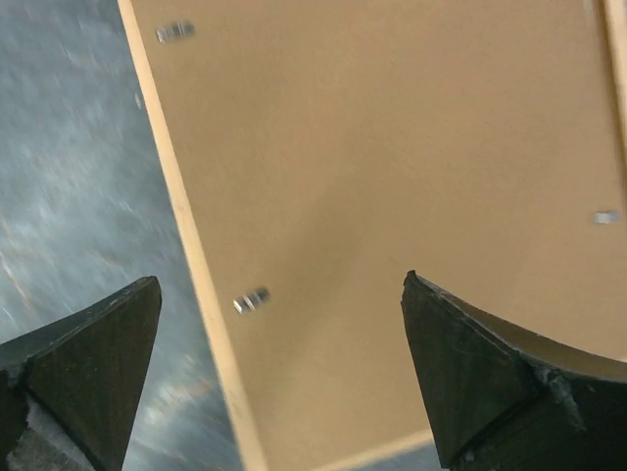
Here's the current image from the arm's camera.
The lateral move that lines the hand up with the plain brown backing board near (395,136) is 7.4 cm to the right.
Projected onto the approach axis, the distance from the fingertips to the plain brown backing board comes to 14.5 cm.
